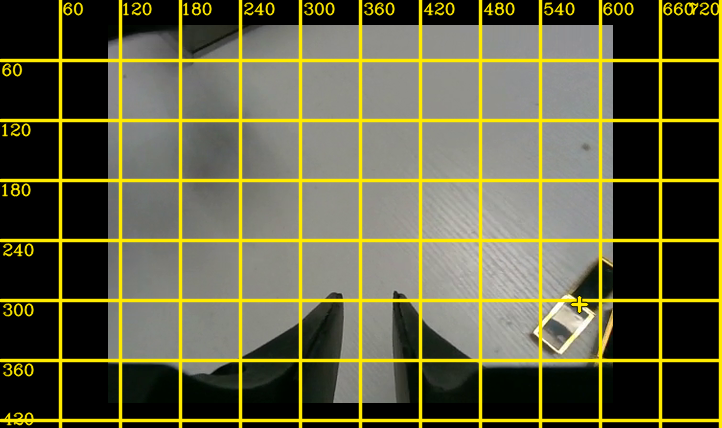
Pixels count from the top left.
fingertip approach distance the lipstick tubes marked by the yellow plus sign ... 6.1 cm.
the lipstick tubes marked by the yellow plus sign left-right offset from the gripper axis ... 14.5 cm right.
